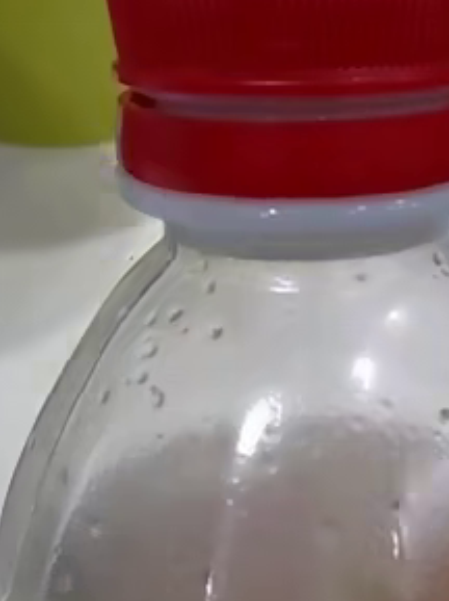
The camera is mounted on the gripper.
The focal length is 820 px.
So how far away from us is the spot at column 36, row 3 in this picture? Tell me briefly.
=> Approximately 41.6 centimetres.
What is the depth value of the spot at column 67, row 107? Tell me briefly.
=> Approximately 45.6 centimetres.
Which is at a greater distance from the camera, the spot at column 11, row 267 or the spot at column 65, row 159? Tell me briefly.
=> The spot at column 65, row 159, it's more distant.
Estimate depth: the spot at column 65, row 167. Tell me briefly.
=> I'd say 45.4 centimetres.
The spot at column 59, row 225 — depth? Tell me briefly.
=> The camera is 41.6 centimetres from the spot at column 59, row 225.
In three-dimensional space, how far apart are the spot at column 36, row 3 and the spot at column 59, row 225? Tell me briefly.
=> Close to 10.4 centimetres.
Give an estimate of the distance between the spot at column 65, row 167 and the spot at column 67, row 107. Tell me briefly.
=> Estimated: 3.1 centimetres.
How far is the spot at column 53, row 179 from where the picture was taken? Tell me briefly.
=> Around 44.6 centimetres.
